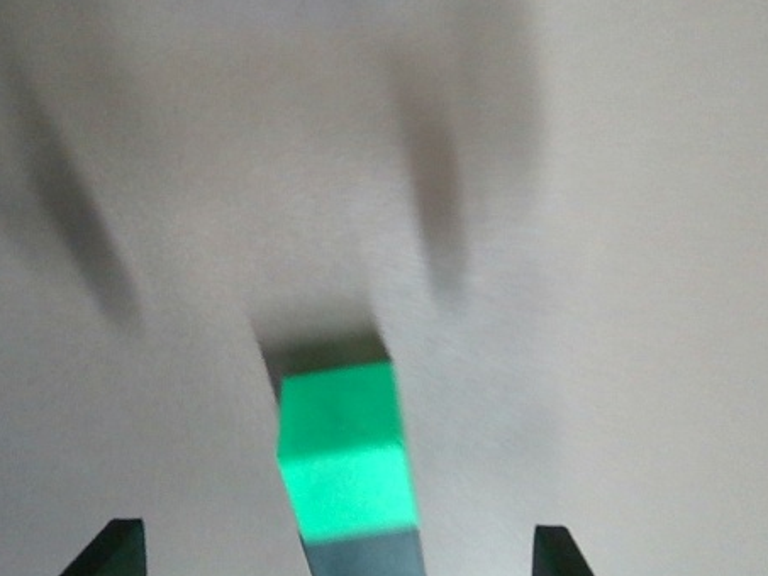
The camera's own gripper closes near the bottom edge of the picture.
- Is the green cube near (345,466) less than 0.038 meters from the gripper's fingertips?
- yes
